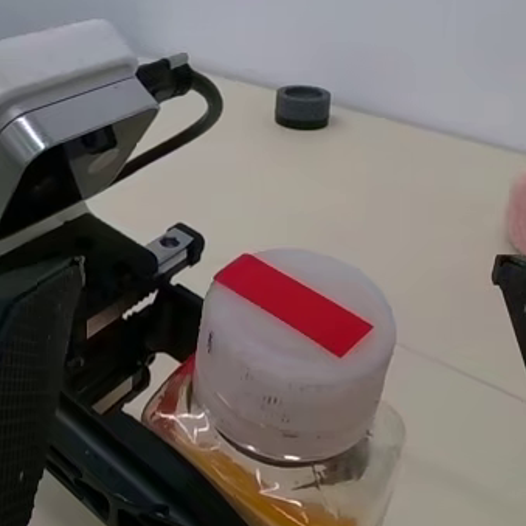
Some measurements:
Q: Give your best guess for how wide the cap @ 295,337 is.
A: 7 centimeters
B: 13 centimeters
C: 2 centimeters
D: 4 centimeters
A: D
